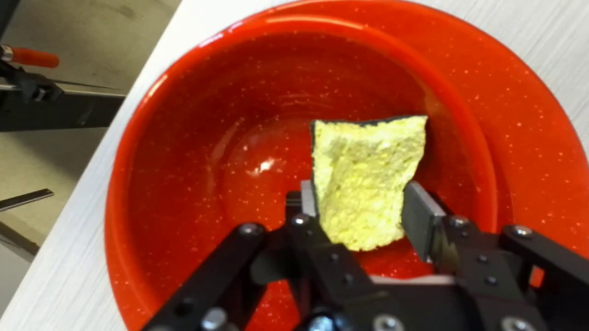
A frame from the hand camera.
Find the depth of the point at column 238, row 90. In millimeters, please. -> 171 millimeters
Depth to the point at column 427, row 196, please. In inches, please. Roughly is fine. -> 6 inches
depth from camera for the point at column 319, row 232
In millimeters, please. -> 120 millimeters
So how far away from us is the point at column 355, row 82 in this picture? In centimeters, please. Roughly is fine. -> 17 centimeters
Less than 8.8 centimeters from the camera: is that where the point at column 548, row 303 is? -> nope
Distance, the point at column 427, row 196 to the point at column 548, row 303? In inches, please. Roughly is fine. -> 2 inches
